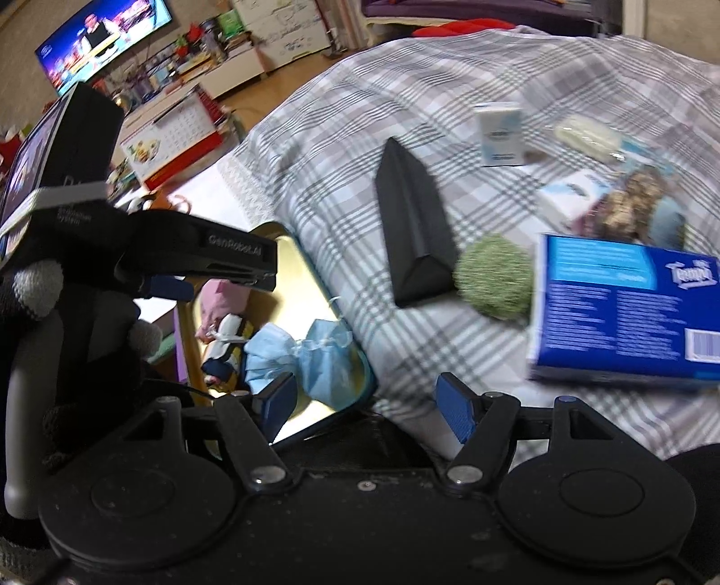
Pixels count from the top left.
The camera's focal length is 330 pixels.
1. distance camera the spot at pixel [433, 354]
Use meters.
0.271 m
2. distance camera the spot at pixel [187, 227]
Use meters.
0.120 m
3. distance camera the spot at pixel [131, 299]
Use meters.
0.133 m
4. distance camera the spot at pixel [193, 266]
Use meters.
0.135 m
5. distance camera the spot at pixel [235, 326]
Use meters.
0.376 m
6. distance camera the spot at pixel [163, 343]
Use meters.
0.534 m
